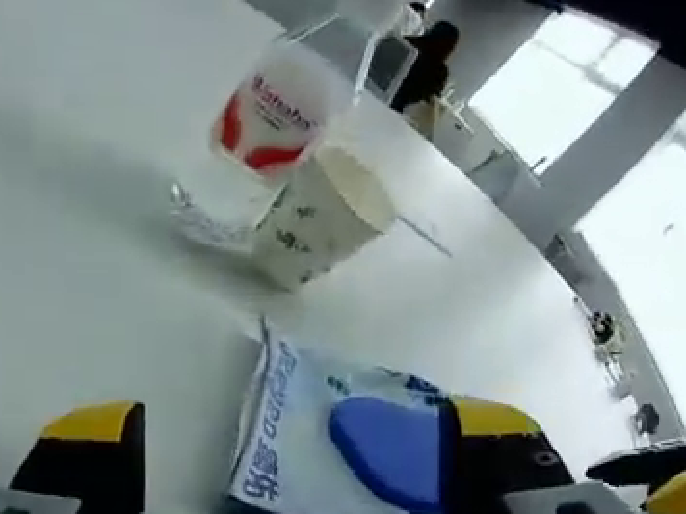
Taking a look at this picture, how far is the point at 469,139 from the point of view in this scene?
3.403 metres

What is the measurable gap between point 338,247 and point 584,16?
189.90 inches

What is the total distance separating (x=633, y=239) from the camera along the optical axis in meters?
2.241

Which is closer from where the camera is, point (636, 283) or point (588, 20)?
point (636, 283)

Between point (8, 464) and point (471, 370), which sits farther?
point (471, 370)

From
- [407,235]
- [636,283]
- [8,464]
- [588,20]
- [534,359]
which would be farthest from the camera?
[588,20]

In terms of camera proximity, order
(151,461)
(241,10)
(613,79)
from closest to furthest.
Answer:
(151,461), (241,10), (613,79)

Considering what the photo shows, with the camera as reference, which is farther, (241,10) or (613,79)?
(613,79)

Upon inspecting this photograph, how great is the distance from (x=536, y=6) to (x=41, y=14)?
17.916 feet

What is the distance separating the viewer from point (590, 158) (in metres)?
2.709

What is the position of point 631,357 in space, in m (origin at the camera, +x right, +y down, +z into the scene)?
(1.717, 0.613, 1.907)

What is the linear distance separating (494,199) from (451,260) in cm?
105.9

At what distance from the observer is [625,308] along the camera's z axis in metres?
2.080

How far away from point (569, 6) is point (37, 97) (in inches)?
201.70

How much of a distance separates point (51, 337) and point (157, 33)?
396 mm

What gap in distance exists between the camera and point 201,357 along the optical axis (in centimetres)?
18.8

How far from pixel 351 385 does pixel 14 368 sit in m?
0.175

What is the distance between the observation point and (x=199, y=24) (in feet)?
1.631

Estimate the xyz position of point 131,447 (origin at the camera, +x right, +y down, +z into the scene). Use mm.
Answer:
(-49, 47, 80)

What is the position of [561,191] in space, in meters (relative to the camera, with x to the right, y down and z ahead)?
(1.733, -0.475, 2.838)

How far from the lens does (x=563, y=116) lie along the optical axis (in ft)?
10.414

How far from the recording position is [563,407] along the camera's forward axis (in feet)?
1.786

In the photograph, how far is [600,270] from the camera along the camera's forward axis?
2.326m
